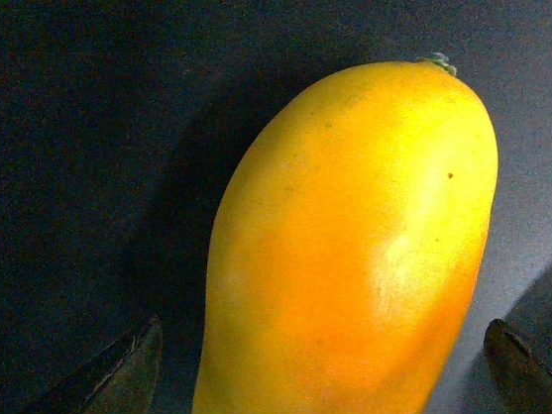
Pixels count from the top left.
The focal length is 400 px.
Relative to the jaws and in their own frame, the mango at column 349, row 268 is 0.003 m right, 0.030 m up and 0.016 m back.
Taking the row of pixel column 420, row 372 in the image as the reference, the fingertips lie above it.
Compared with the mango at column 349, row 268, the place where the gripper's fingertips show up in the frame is lower.
